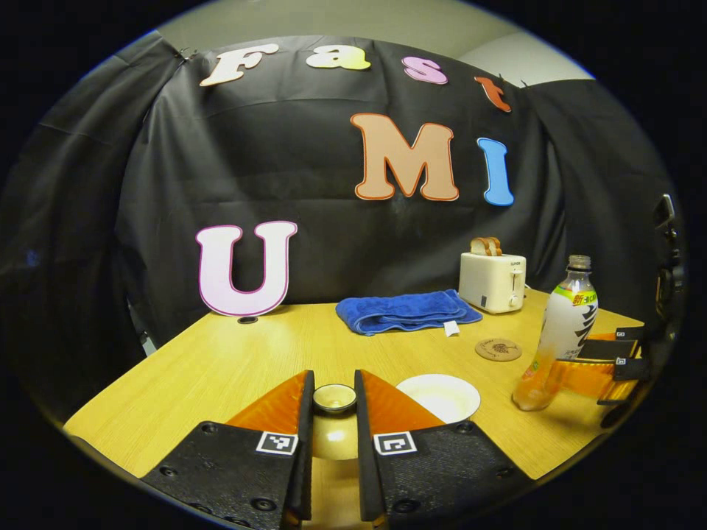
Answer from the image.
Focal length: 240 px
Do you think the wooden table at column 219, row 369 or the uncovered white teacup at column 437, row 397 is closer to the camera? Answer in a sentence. Comparing the wooden table at column 219, row 369 and the uncovered white teacup at column 437, row 397, the smaller distance from the camera belongs to the uncovered white teacup.
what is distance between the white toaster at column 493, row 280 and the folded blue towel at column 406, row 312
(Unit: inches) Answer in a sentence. distance from the white toaster at column 493, row 280 to the folded blue towel at column 406, row 312 is roughly 11 in
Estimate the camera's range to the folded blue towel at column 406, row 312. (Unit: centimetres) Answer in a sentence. The folded blue towel at column 406, row 312 is at a depth of 58 cm.
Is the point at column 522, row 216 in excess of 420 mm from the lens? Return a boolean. true
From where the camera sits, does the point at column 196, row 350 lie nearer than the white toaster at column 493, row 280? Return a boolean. true
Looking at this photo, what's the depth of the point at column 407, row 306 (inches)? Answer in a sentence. Measured from the camera, the point at column 407, row 306 is 25 in away.
